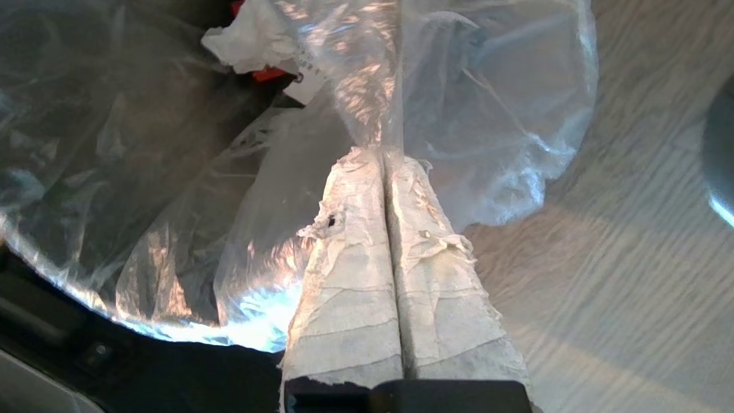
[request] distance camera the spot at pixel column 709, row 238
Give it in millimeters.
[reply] 407
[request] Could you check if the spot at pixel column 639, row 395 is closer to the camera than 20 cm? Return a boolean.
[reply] False
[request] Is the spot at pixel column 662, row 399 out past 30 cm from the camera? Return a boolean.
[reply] True
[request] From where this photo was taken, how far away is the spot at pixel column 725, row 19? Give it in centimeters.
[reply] 33.9
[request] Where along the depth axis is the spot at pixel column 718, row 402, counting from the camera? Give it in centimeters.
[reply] 47.5
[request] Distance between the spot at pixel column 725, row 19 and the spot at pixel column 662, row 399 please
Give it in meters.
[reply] 0.375
